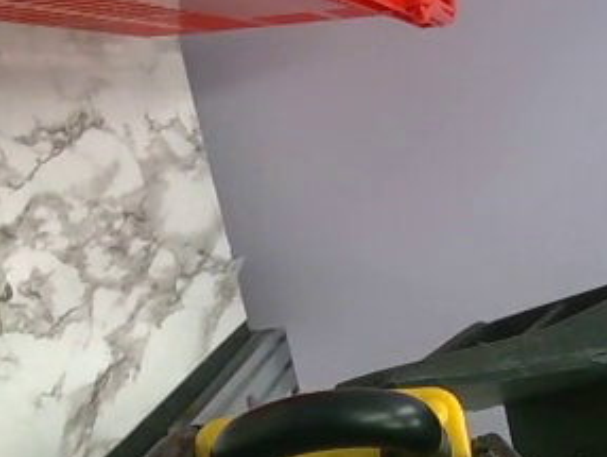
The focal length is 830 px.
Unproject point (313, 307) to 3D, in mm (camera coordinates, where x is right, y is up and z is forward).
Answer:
(10, -77, 811)

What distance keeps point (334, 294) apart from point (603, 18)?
33.8 cm

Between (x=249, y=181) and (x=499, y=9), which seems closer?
(x=499, y=9)

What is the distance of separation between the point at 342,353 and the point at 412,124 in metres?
0.233

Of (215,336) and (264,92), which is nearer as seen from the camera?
(215,336)

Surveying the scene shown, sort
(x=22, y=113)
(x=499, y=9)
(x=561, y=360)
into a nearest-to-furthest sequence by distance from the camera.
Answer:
(x=561, y=360)
(x=22, y=113)
(x=499, y=9)

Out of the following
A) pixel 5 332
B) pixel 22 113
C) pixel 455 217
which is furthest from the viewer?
pixel 455 217

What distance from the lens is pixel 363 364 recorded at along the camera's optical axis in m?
0.811

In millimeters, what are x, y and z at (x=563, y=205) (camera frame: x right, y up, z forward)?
(225, 20, 712)

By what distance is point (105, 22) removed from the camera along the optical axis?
0.542 m

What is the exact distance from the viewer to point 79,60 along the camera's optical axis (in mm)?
596

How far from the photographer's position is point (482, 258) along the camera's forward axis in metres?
0.746

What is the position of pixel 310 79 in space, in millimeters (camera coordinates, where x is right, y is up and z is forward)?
(8, 129, 760)

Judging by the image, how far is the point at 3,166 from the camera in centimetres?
50.4

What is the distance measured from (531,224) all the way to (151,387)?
1.157ft

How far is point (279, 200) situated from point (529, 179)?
0.231 metres

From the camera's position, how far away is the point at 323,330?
814 mm

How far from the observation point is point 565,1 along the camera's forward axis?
677 millimetres

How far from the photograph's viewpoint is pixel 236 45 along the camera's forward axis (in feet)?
2.541

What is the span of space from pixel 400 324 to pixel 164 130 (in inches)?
10.95

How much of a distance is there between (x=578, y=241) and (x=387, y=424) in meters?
0.642

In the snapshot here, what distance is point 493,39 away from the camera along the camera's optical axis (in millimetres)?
702

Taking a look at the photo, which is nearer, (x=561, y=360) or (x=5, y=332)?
(x=561, y=360)
